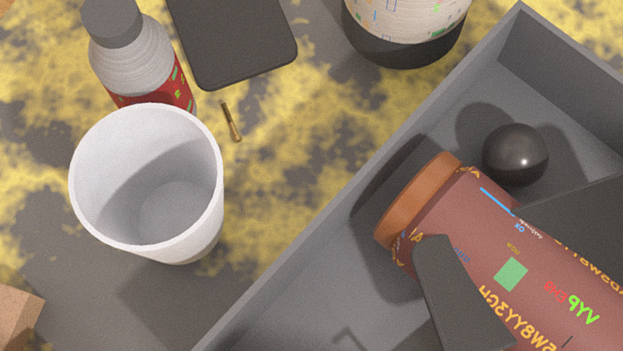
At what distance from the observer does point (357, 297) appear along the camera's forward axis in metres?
0.498

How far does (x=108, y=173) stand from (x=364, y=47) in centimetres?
19.5

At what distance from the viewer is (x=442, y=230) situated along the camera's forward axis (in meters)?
0.435

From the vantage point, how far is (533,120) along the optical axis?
53.2 centimetres

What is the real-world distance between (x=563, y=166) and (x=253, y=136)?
21.0 cm

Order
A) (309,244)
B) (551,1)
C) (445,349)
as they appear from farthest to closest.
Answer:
(551,1)
(309,244)
(445,349)

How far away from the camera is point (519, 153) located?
0.481 meters

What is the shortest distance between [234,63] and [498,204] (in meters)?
0.211

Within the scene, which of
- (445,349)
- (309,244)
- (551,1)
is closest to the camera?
(445,349)

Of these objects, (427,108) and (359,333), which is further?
(359,333)

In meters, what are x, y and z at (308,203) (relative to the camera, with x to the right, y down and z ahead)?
(-0.002, 0.019, 0.520)

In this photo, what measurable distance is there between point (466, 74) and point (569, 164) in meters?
0.102

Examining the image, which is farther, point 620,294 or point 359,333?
point 359,333

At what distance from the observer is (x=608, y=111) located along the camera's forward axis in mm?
493

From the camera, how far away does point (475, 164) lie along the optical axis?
0.523 meters

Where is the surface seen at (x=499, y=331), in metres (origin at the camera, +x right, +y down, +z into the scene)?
(0.103, 0.086, 0.428)

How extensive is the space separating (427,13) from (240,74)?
0.140 meters

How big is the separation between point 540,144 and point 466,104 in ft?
0.226

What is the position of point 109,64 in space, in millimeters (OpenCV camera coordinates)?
(-111, -61, 431)

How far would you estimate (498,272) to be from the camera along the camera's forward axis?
42.6 centimetres

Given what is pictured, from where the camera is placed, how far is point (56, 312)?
502mm

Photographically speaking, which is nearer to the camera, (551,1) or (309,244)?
(309,244)

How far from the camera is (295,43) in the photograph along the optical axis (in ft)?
1.797
